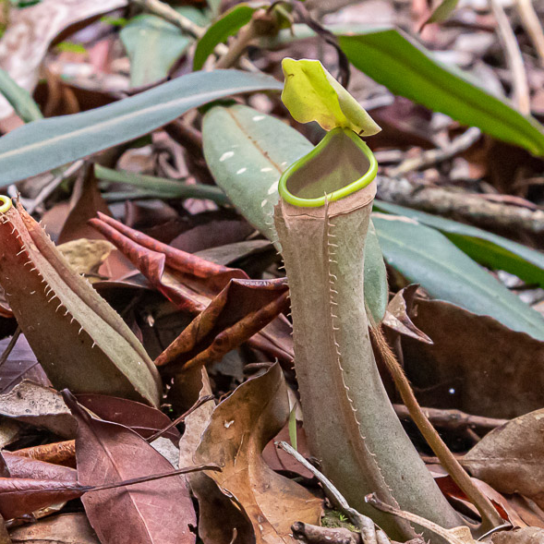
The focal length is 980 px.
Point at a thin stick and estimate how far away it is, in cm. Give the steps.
Location: (433, 435)
Endpoints: (370, 331), (493, 525)
Size in the image = sqrt((493 - 370)^2 + (525 - 331)^2) = 230 px
True size ≈ 6.4 cm
Distance = focal length * true size / size in the image = 980 * 6.4 / 230 = 27.3 cm
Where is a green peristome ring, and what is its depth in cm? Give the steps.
Location: (338, 191)
Endpoints: (281, 198), (370, 151)
Size in the image = sqrt((370 - 281)^2 + (198 - 151)^2) = 101 px
True size ≈ 2.5 cm
Distance = focal length * true size / size in the image = 980 * 2.5 / 101 = 24.3 cm
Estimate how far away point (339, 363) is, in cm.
25.8
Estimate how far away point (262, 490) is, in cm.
27.4
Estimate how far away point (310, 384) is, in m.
0.265
